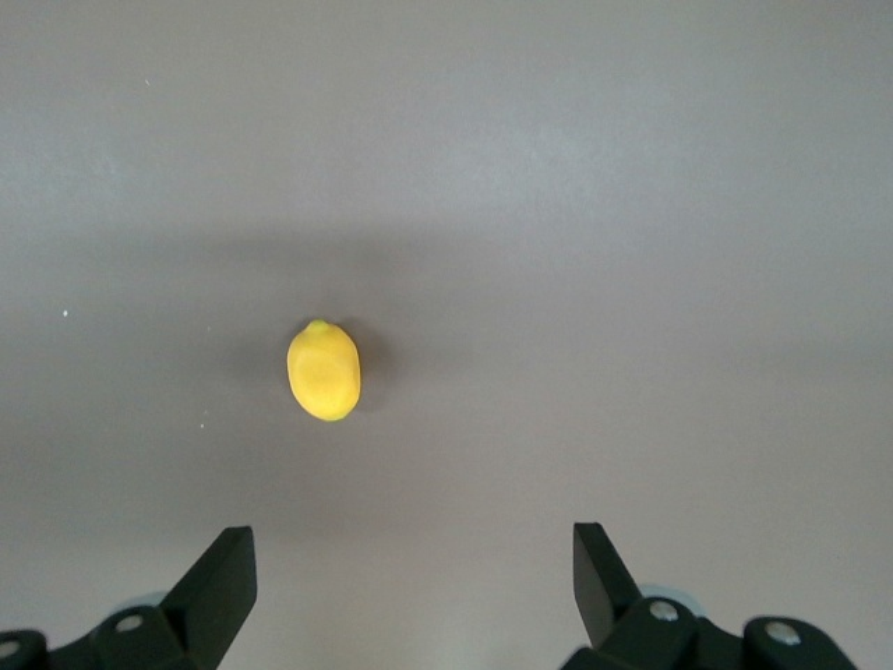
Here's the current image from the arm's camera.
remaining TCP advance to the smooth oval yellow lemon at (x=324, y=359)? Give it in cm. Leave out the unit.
29.8
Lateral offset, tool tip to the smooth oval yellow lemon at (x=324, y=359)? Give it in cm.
9.3 to the left
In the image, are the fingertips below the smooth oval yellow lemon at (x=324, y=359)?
yes
